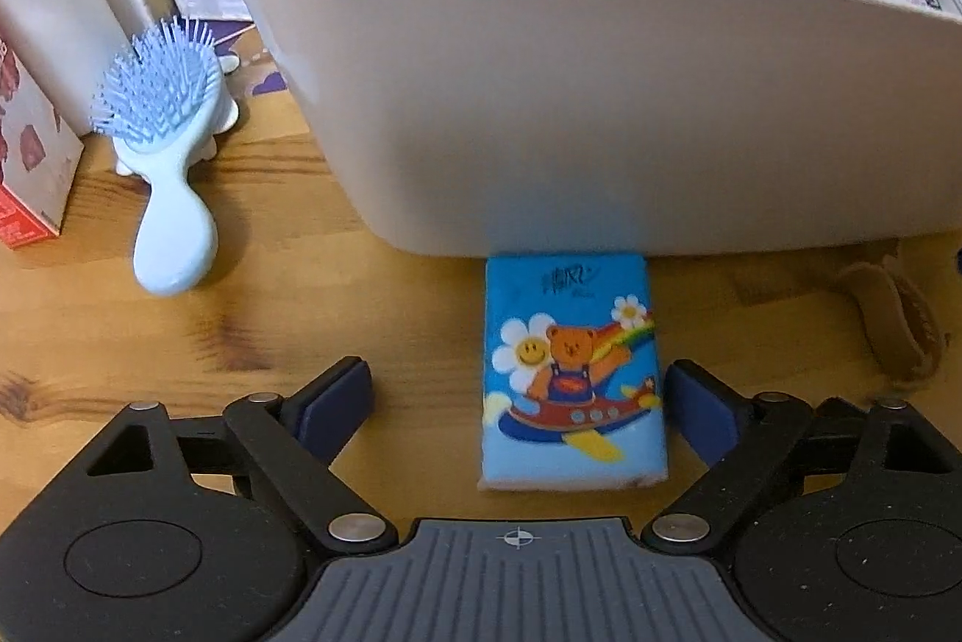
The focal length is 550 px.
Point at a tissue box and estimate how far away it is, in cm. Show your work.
Position in the image: (572, 377)
Edge pixels: (485, 372), (658, 372)
Size in pixels = 658 − 485 = 173 px
Real size ≈ 4.7 cm
Depth = focal length × real size ÷ size in pixels = 550 × 4.7 ÷ 173 = 14.9 cm
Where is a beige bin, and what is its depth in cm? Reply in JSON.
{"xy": [482, 101], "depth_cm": 10.3}
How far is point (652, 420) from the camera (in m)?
0.138
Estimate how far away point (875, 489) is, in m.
0.060
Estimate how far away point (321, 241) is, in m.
0.191
